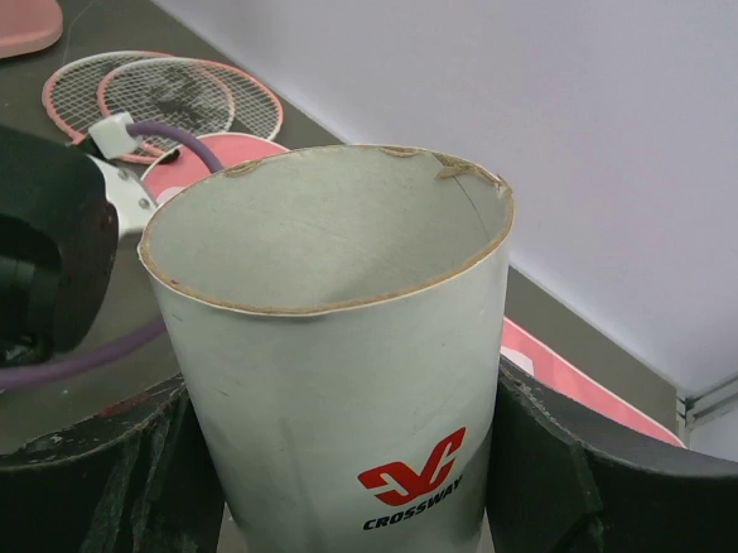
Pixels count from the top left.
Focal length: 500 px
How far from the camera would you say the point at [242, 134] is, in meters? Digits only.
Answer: 0.593
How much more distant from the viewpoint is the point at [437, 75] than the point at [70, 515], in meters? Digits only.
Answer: 0.608
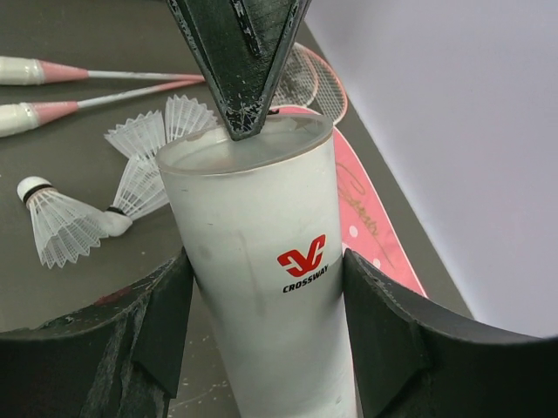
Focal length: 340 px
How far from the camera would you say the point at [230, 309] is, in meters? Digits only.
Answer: 0.126
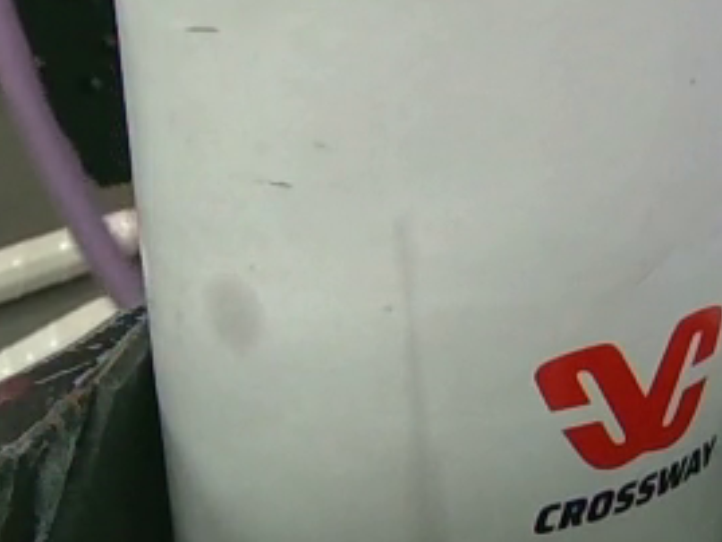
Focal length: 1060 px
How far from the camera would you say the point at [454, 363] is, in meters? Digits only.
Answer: 0.084
